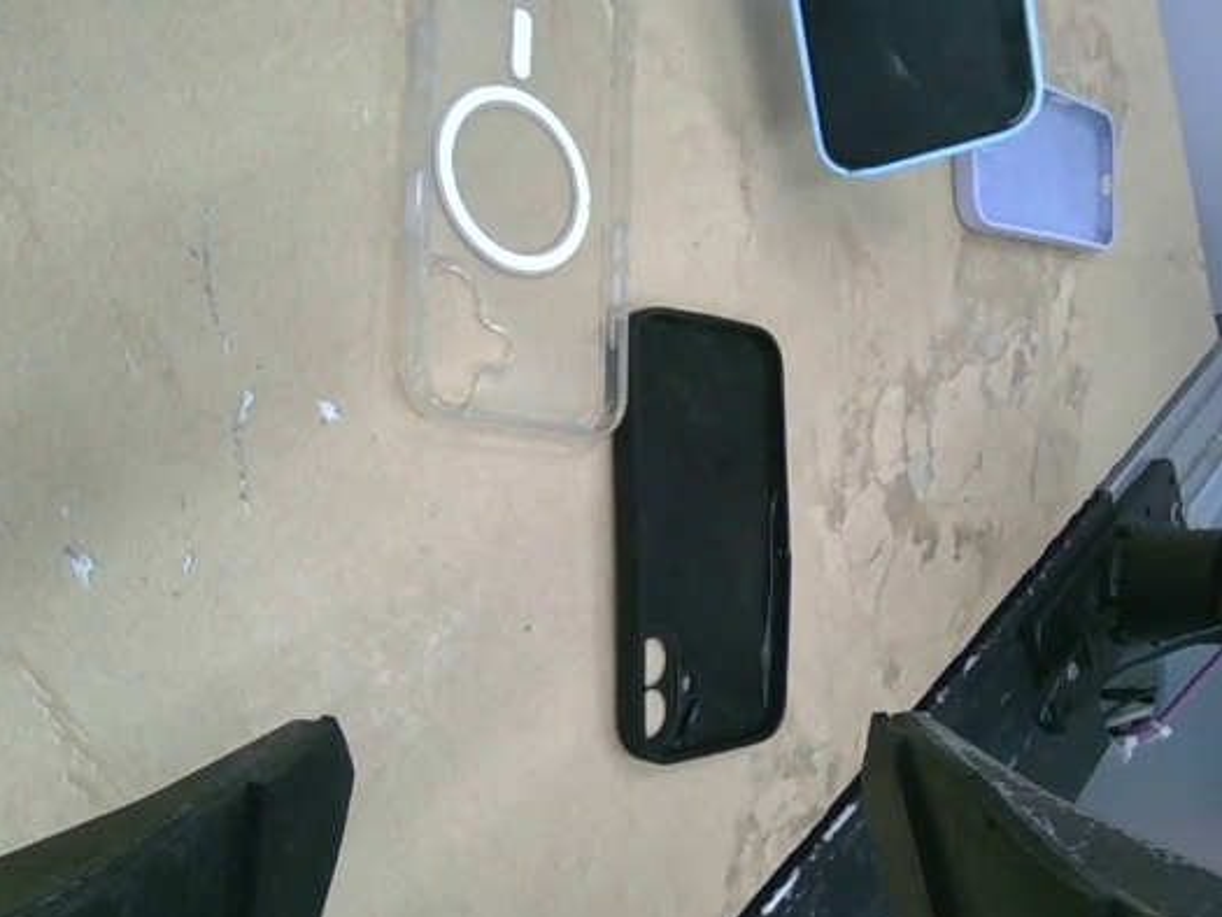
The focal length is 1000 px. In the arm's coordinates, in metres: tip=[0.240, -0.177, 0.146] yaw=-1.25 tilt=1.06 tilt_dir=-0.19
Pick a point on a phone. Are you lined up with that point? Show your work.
Phone: pixel (925, 70)
Spot straight below the gripper: (264, 676)
Offset right in the image ≈ 0.189 m
Offset up in the image ≈ 0.198 m
Image right, in the arm's axes = (cos(yaw), sin(yaw)) = (cos(-1.25), sin(-1.25)) = (0.315, -0.949)
Image up, in the arm's axes = (-sin(yaw), cos(yaw)) = (0.949, 0.315)
Move = offset right * image right + offset up * image up = 0.189 * (0.315, -0.949) + 0.198 * (0.949, 0.315) = (0.247, -0.117) m
Target = tip + move = (0.240, -0.177) + (0.247, -0.117) = (0.487, -0.294) m
Length of the move = sqrt(0.247^2 + (-0.117)^2) = 0.273 m
Lined up (within 0.02 m)? 0.273 >= 0.02, so no
